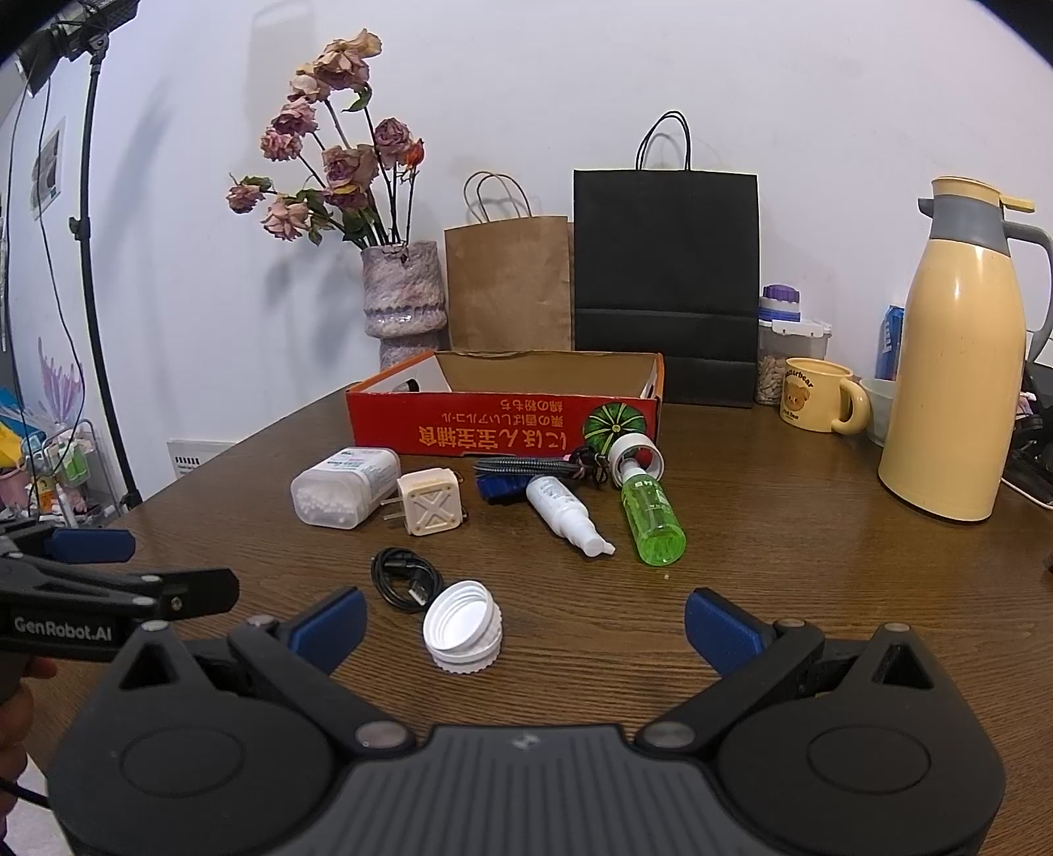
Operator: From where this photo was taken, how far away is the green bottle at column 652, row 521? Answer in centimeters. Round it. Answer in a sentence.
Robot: From where the picture was taken, the green bottle at column 652, row 521 is about 31 cm away.
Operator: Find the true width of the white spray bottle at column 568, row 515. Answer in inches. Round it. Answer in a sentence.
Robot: A gripper closing on the white spray bottle at column 568, row 515 needs an opening of about 1 in.
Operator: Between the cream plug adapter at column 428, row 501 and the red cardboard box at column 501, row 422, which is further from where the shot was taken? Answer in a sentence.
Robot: Of the red cardboard box at column 501, row 422 and the cream plug adapter at column 428, row 501, the one farther from the camera is the red cardboard box.
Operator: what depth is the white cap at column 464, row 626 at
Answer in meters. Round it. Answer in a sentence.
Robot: In this image, the depth of the white cap at column 464, row 626 is roughly 0.23 m.
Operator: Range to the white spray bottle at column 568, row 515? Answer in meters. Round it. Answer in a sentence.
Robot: The depth of the white spray bottle at column 568, row 515 is 0.34 m.
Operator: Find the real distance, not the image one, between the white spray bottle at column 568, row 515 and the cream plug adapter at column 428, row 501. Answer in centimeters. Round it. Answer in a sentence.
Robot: The estimated distance from the cream plug adapter at column 428, row 501 to the white spray bottle at column 568, row 515 is 10 cm.
